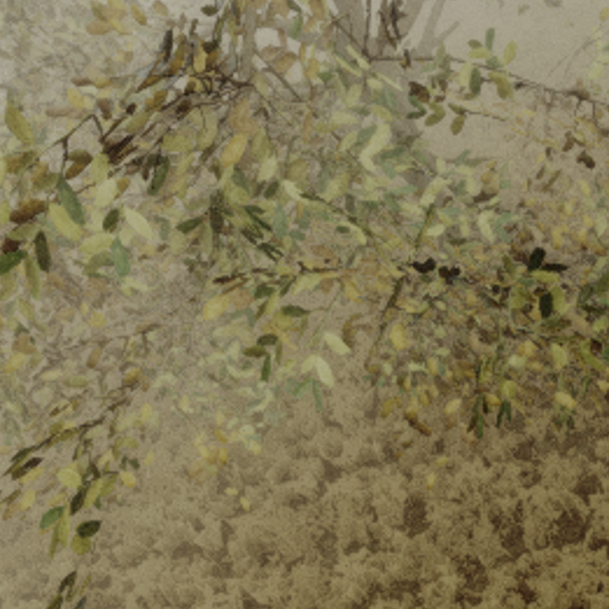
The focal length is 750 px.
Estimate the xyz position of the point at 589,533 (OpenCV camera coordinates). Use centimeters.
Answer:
(301, 238, 760)

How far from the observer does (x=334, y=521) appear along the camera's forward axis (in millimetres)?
9514

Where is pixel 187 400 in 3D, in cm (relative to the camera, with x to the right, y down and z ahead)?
(-111, 95, 800)

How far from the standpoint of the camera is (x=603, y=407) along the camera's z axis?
28.8 ft

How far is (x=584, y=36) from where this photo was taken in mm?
17994

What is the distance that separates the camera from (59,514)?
12.2 feet

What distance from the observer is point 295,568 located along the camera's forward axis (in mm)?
8497

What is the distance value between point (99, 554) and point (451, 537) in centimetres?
487

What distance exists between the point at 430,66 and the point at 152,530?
7.65 meters

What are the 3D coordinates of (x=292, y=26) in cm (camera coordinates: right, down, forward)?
(-4, -164, 435)

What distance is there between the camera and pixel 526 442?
30.3 ft

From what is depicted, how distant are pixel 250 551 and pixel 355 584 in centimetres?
160

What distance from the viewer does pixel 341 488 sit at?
30.3 feet

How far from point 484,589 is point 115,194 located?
6.51 m

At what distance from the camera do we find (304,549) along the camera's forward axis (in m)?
9.27

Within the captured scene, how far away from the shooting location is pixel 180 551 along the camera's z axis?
33.3 ft

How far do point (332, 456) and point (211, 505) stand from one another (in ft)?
5.49

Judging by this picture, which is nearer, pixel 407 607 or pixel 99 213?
pixel 99 213

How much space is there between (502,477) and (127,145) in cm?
665
